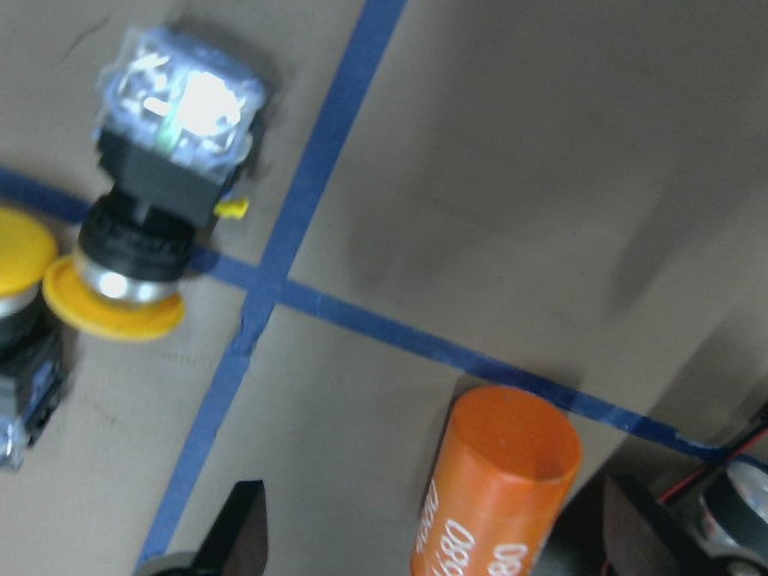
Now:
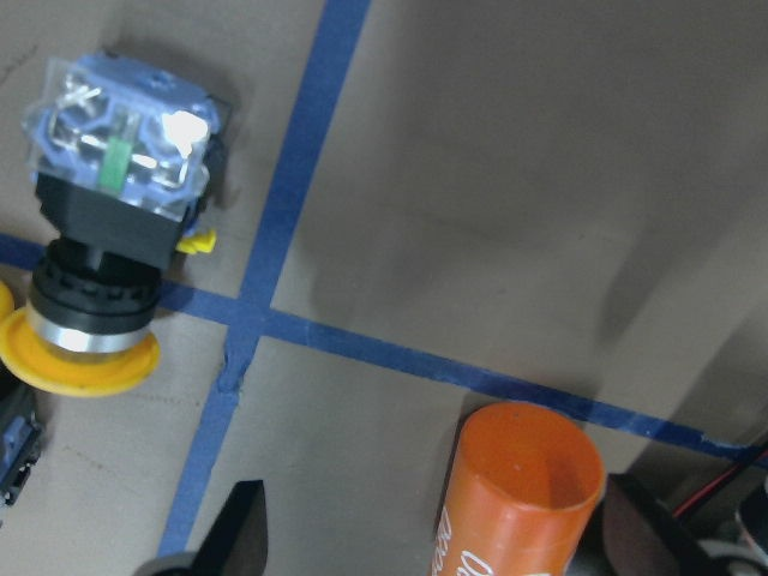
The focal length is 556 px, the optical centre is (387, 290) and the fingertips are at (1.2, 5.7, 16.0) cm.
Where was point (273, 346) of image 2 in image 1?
[286, 314]
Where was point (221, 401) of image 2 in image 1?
[233, 364]
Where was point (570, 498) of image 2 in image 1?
[550, 473]
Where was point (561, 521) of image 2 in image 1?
[540, 493]
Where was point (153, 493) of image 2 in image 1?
[160, 452]
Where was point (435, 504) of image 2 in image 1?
[423, 481]
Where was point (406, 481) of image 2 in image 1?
[397, 457]
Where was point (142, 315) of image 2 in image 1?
[176, 268]
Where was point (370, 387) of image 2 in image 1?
[371, 361]
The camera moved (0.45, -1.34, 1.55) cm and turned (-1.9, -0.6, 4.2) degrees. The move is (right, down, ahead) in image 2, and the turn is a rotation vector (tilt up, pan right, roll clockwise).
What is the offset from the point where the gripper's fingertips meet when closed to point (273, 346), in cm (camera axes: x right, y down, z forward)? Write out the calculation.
Match in image 1: (286, 314)
Lens distortion: small
Corrected for the turn = (286, 314) rotated by (1.9, 0.6, -4.2) degrees = (293, 303)
Shift in y = 303 − 346 = -43 px
Pixels from centre = 303 − 290 = 13 px
Depth = (focal length × move down − pixels from centre × move ahead) ÷ shift = (556 × (-1.34) − 13 × 1.55) ÷ (-43) = (-745.04 − 20.15) ÷ (-43) = -765.19 ÷ (-43) = 17.8 cm
Right of the camera = (x − centre x) × depth ÷ focal length = (273 − 387) × 17.8 ÷ 556 = -3.6 cm
Down from the camera = (y − centre y) × depth ÷ focal length = (346 − 290) × 17.8 ÷ 556 = 1.8 cm
Offset = (right, down, depth) − fingertips = (-3.6, 1.8, 17.8) − (1.2, 5.7, 16.0) = (-4.8, -3.9, 1.8) cm
Between the fingers? no
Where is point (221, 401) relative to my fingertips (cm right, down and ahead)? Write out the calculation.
Match in image 1: (233, 364)
Lens distortion: small
Corrected for the turn = (233, 364) rotated by (1.9, 0.6, -4.2) degrees = (245, 356)
Shift in y = 356 − 401 = -45 px
Pixels from centre = 356 − 290 = 66 px
Depth = (focal length × move down − pixels from centre × move ahead) ÷ shift = (556 × (-1.34) − 66 × 1.55) ÷ (-45) = (-745.04 − 102.3) ÷ (-45) = -847.34 ÷ (-45) = 18.8 cm
Right of the camera = (x − centre x) × depth ÷ focal length = (221 − 387) × 18.8 ÷ 556 = -5.6 cm
Down from the camera = (y − centre y) × depth ÷ focal length = (401 − 290) × 18.8 ÷ 556 = 3.8 cm
Offset = (right, down, depth) − fingertips = (-5.6, 3.8, 18.8) − (1.2, 5.7, 16.0) = (-6.8, -1.9, 2.8) cm
Between the fingers? no
